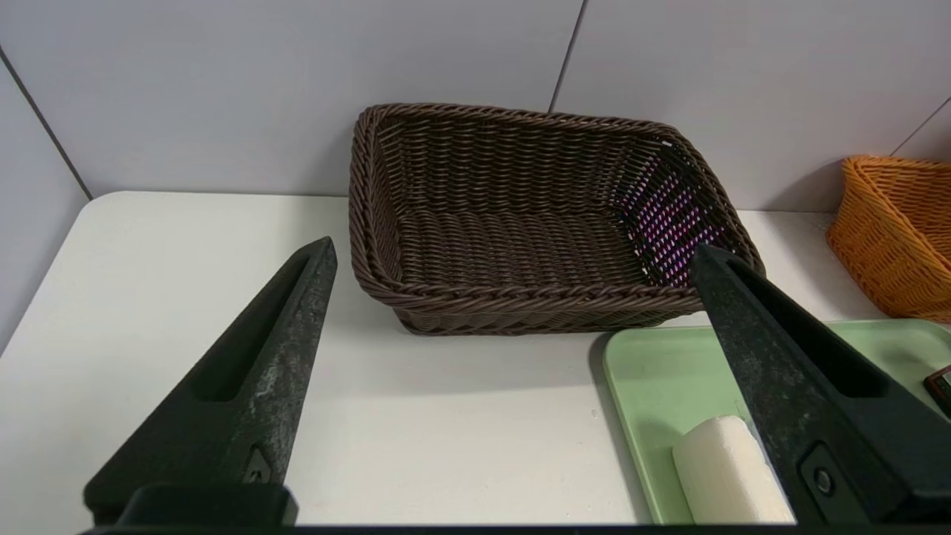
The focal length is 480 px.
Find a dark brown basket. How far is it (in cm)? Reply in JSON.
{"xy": [520, 297], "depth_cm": 29.6}
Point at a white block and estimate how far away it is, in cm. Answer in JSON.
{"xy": [728, 469], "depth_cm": 29.2}
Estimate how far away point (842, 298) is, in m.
0.492
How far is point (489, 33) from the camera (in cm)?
36.4
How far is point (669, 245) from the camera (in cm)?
43.1
